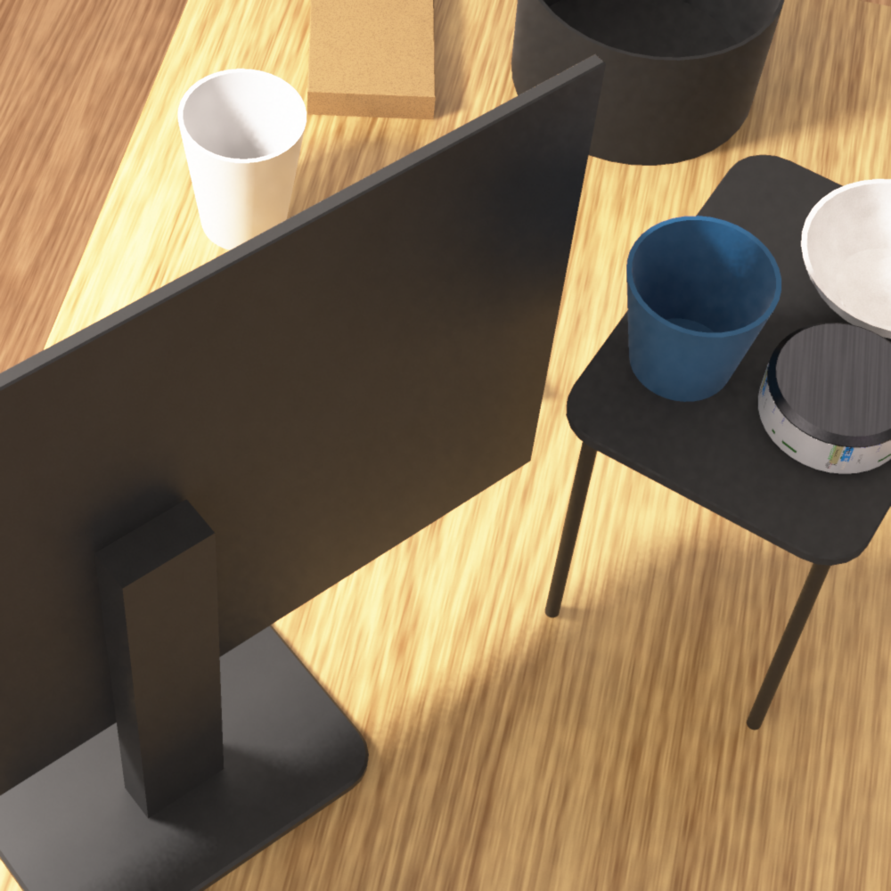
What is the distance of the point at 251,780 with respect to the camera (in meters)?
1.25

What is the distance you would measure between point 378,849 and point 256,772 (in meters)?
0.09

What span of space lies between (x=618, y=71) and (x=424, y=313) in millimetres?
490

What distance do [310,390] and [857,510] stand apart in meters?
0.31

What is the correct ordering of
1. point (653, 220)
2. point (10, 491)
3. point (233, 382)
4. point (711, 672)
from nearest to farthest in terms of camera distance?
point (10, 491) → point (233, 382) → point (711, 672) → point (653, 220)

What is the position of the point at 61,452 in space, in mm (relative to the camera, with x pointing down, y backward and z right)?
(3, -936, -175)

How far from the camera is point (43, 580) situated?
1007 millimetres

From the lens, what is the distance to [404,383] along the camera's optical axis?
1.11 m

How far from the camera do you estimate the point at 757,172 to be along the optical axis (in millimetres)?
1258

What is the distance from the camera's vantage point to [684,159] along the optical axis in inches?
62.05

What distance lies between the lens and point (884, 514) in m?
1.12

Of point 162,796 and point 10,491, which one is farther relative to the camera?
point 162,796

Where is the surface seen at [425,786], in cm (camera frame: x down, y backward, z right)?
(21.0, -126.5, -1.2)

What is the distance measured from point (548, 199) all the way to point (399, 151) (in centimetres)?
51.1

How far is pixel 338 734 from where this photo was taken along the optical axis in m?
1.27

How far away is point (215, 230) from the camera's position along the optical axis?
1.48m

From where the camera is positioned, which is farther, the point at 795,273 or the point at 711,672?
the point at 711,672
